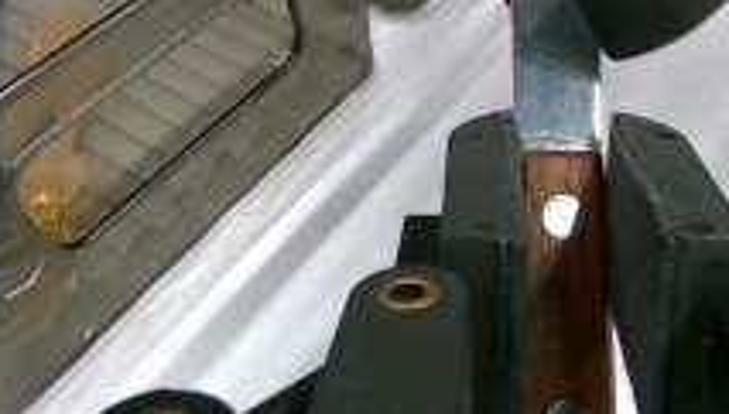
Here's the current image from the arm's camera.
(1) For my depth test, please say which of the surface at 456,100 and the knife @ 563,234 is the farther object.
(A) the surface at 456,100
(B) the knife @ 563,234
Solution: (A)
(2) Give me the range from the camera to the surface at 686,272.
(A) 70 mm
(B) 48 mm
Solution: (A)
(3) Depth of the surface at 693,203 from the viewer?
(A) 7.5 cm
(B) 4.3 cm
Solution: (A)
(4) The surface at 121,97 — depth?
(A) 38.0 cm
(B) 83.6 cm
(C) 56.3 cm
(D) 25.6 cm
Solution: (D)
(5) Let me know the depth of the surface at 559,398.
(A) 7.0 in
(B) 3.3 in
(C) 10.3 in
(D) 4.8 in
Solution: (B)
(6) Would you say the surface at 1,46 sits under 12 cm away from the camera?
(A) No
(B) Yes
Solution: (A)
